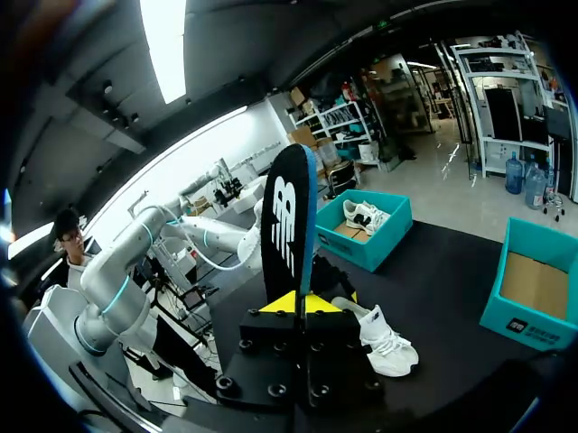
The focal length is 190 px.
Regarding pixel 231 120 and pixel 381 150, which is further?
pixel 231 120

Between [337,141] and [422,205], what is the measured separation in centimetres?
254.8

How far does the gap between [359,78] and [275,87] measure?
2657mm

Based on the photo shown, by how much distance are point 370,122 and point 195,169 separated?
391.9 cm

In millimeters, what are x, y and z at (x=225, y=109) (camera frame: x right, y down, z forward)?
(-1912, -2823, 3869)

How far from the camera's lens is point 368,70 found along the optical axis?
95.46 inches

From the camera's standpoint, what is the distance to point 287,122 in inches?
183.23

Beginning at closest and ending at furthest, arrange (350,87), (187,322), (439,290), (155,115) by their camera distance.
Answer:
(439,290), (187,322), (350,87), (155,115)

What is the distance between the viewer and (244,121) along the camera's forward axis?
4.208 metres

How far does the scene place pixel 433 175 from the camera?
2314mm

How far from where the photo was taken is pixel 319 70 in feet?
11.282

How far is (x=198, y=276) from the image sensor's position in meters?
1.249

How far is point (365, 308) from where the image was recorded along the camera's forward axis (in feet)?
1.722

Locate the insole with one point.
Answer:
(287, 226)

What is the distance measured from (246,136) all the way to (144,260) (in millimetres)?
3747

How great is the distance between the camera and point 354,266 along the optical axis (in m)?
0.696

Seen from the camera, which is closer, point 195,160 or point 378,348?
point 378,348

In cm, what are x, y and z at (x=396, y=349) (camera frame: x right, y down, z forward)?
(21.4, 29.0, 32.0)
